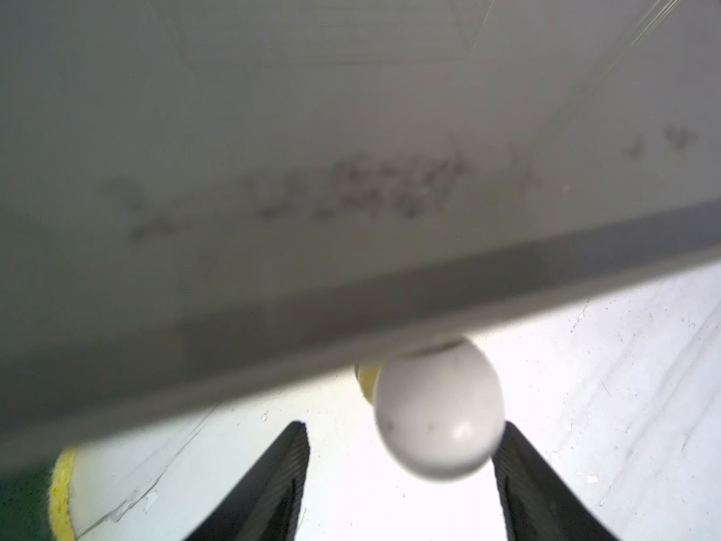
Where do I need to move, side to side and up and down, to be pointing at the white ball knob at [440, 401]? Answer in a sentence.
Move 0.7 cm right and 4.1 cm up to align with the white ball knob at [440, 401].
